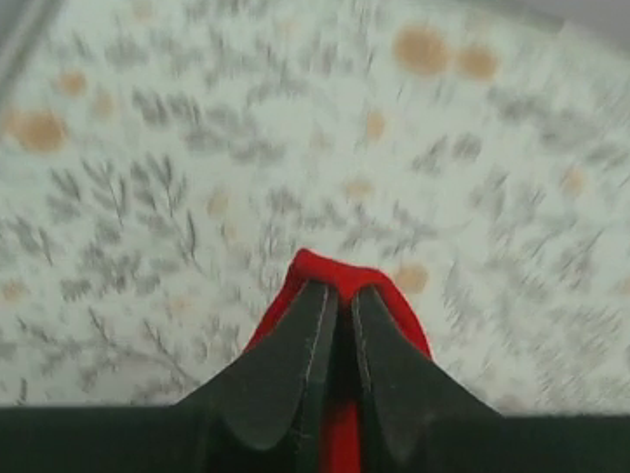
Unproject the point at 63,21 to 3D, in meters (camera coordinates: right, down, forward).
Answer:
(-0.169, -0.144, 0.459)

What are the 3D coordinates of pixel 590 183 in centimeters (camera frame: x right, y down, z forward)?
(18.7, -3.6, 45.2)

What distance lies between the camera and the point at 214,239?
0.425 meters

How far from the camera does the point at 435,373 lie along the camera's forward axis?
0.091 m

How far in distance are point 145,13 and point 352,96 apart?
6.01 inches

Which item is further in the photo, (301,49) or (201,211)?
(301,49)

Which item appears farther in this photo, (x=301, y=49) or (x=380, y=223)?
(x=301, y=49)

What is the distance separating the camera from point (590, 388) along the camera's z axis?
415 mm

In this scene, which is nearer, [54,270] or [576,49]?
[54,270]

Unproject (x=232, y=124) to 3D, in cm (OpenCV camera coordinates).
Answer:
(-5.4, -7.3, 44.7)

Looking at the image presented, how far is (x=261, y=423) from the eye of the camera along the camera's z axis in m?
0.074

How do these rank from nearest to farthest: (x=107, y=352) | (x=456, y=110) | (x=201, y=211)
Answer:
1. (x=107, y=352)
2. (x=201, y=211)
3. (x=456, y=110)

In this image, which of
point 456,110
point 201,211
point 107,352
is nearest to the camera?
point 107,352

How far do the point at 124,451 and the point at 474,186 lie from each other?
1.411ft

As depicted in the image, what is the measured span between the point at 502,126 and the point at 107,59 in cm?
26.9

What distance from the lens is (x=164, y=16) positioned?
0.465 m

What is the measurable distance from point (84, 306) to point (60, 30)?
18.9 centimetres

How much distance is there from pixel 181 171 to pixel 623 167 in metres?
0.297

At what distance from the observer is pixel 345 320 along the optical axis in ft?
0.393

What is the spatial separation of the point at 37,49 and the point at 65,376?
216 mm

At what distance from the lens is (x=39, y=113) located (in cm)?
44.0

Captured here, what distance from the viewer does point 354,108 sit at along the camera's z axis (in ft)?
1.495

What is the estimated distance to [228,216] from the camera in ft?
1.409
